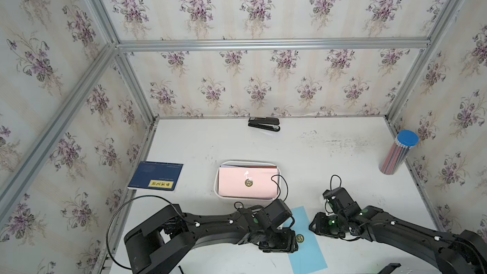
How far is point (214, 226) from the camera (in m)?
0.525
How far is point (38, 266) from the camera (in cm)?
64.7
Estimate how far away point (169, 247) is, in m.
0.439
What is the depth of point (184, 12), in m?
0.900
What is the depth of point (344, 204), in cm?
69.8
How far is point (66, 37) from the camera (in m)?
0.750
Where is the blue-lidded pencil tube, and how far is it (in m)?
(406, 139), 0.892 m
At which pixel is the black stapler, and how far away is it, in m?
(272, 123), 1.186 m
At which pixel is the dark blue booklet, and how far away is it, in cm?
(149, 175), 103.1 cm
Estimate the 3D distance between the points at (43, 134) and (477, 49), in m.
1.277
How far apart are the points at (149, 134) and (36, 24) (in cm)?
62.7
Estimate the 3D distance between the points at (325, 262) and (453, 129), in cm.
64.7
